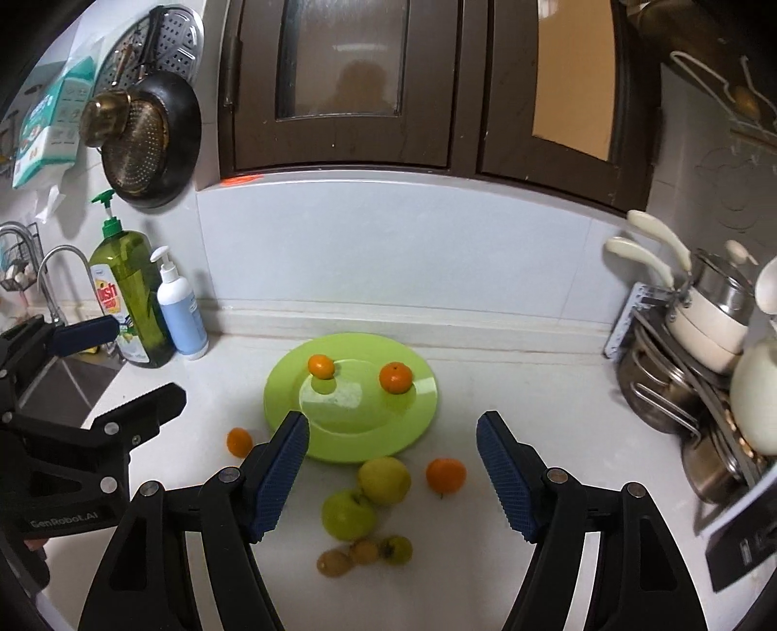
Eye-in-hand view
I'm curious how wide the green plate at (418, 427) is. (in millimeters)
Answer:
About 219mm, judging by the image.
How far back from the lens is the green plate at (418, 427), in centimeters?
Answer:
Roughly 32.7cm from the viewpoint.
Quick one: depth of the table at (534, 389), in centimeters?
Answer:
Roughly 40.8cm from the viewpoint.
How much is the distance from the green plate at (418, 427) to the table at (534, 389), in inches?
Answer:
8.0in
